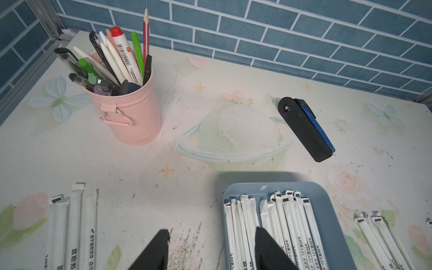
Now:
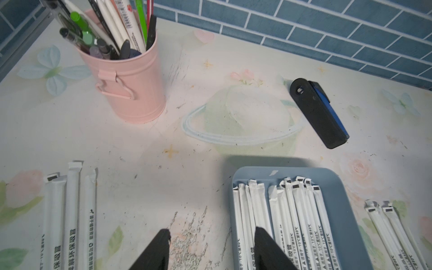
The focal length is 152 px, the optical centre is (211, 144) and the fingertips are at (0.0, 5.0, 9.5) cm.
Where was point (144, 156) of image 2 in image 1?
[141, 176]
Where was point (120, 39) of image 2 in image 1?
[120, 75]
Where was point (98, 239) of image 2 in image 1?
[98, 258]
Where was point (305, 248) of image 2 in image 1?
[296, 261]
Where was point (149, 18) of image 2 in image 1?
[145, 56]
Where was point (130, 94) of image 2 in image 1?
[129, 122]
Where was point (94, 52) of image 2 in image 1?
[97, 90]
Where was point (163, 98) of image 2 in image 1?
[160, 121]
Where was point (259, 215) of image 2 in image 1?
[251, 229]
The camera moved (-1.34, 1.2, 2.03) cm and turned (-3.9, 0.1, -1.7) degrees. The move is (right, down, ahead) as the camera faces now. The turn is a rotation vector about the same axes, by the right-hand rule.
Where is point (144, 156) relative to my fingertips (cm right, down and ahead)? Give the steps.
In image 1: (141, 176)
Lens distortion: small
With the camera's turn undone = (141, 176) rotated by (3.9, -0.1, 1.7) degrees = (141, 163)
Shift in y = 163 - 156 = 7 px, too small to triangulate
Depth ≈ 24.3 cm
Right of the camera = (x - centre x) * depth / focal length = (144 - 211) * 24.3 / 152 = -10.7 cm
Down from the camera = (y - centre y) * depth / focal length = (156 - 144) * 24.3 / 152 = 1.9 cm
Offset = (right, down, depth) - fingertips = (-10.7, 1.9, 24.3) - (0.0, 5.0, 9.5) = (-10.7, -3.1, 14.8) cm
If I closed now, would that point be between the fingertips? no
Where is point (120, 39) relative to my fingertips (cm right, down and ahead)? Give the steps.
In image 1: (120, 75)
Lens distortion: small, but non-square pixels can throw off triangulation
Depth ≈ 19.6 cm
Right of the camera ≈ -11.7 cm
Down from the camera ≈ -12.7 cm
Offset = (right, down, depth) - fingertips = (-11.7, -12.7, 19.6) - (0.0, 5.0, 9.5) = (-11.7, -17.7, 10.1) cm
If I closed now, would that point be between the fingertips? no
